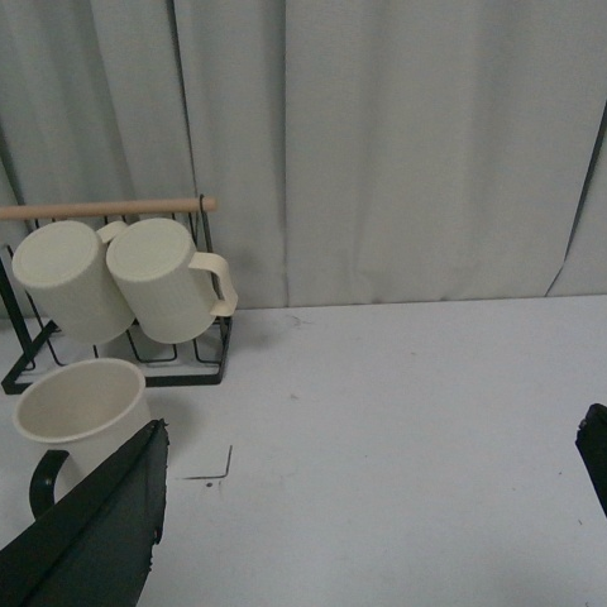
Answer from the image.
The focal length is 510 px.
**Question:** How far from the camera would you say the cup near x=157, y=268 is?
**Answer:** 16.6 inches

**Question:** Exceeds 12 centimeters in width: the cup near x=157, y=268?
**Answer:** no

